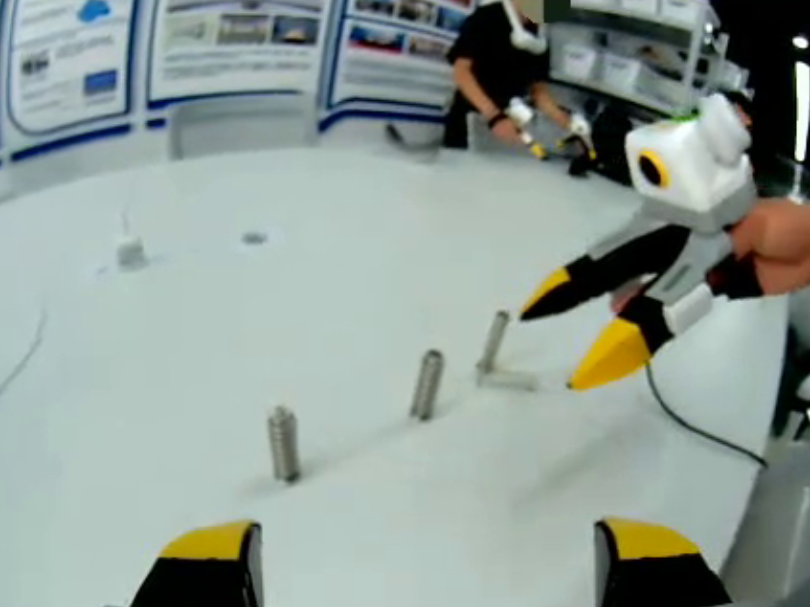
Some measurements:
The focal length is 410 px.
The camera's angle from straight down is 59°.
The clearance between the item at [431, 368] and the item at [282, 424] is 93 mm.
